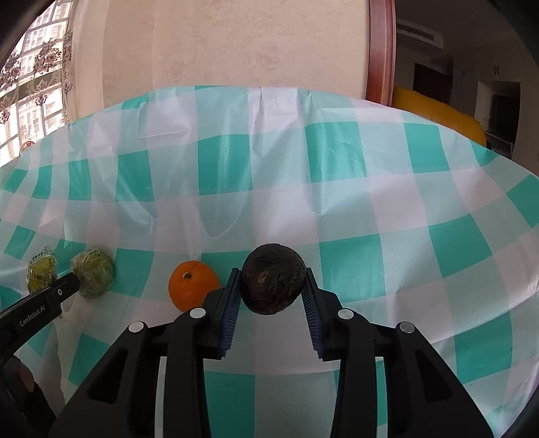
Input: From the camera's view, to catch the orange @ (193, 279) before it topples sideways into the small dark fruit @ (274, 271), put the support on its right or left side?
Output: Right
Input: If the small dark fruit @ (274, 271) and the orange @ (193, 279) swapped places, which way would the small dark fruit @ (274, 271) have to move across the image, left or right?
Output: Left
